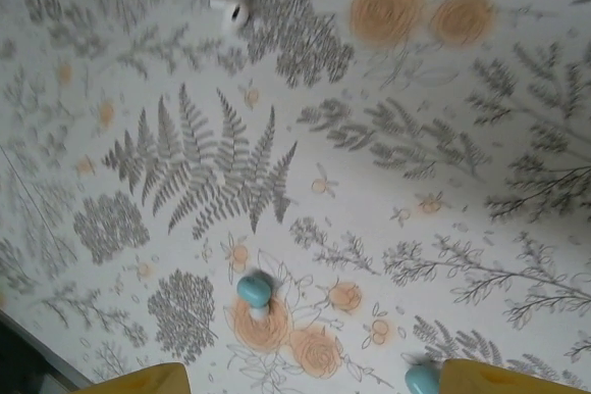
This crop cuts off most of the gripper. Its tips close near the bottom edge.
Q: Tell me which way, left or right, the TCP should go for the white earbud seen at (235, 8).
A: Left for the white earbud seen at (235, 8).
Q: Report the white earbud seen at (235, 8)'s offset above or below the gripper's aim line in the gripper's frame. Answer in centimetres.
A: It's 9.0 cm up.
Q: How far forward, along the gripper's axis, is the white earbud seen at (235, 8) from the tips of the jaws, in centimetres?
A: Roughly 20.6 cm.
